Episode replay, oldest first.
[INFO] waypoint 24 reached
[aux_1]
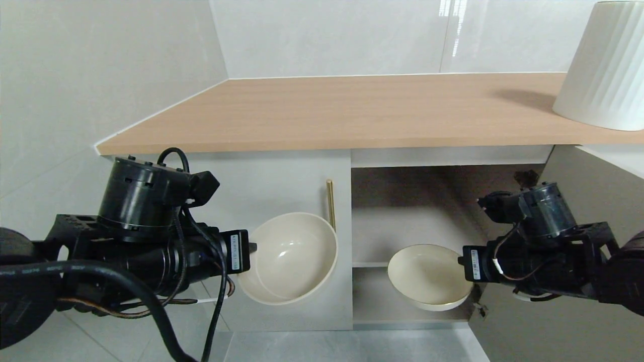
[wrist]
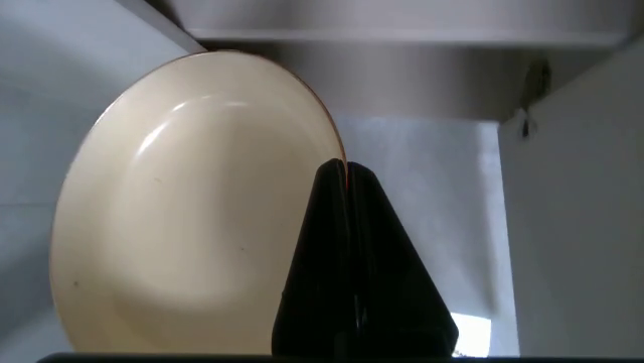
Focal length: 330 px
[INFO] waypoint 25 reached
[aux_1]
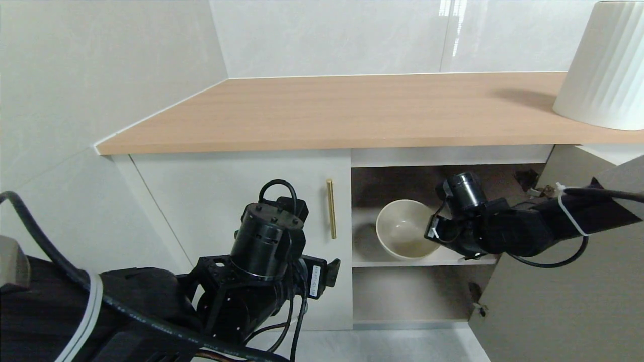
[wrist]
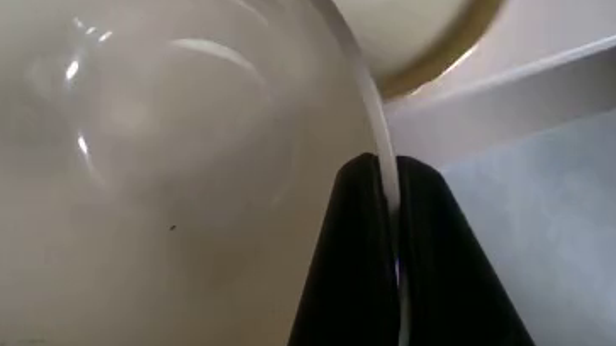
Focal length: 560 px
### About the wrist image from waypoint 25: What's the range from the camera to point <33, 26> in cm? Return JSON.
{"estimate_cm": 18.5}

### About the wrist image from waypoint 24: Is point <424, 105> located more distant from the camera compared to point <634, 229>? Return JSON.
{"estimate": true}

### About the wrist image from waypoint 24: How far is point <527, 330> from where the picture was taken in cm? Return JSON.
{"estimate_cm": 48.9}

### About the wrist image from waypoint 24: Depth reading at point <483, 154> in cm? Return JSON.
{"estimate_cm": 66.5}

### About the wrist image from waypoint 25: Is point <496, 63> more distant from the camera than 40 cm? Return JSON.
{"estimate": false}

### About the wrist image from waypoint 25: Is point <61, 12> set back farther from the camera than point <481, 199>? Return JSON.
{"estimate": false}

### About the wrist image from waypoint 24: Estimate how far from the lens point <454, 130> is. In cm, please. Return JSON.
{"estimate_cm": 67.8}

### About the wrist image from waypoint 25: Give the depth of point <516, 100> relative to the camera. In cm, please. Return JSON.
{"estimate_cm": 50.6}

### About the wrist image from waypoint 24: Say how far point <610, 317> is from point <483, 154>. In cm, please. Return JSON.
{"estimate_cm": 41.0}

